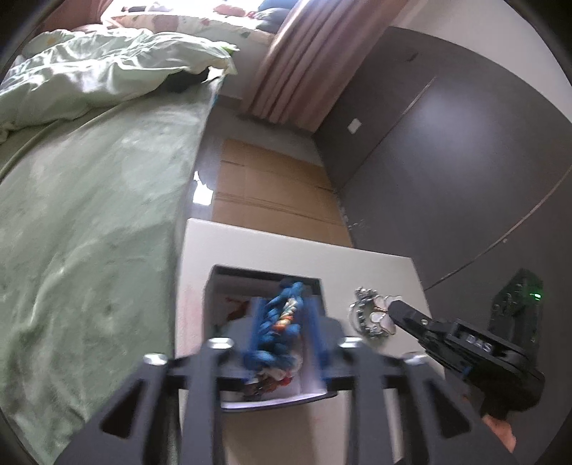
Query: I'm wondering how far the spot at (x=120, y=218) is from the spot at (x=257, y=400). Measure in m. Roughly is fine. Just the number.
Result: 0.25
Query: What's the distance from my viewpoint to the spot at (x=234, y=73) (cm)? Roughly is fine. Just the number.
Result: 54
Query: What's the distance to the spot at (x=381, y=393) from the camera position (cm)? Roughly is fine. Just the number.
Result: 5
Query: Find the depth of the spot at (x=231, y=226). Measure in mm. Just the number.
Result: 273
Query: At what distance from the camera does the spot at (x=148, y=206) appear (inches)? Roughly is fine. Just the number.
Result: 9
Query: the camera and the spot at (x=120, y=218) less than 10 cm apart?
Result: No.
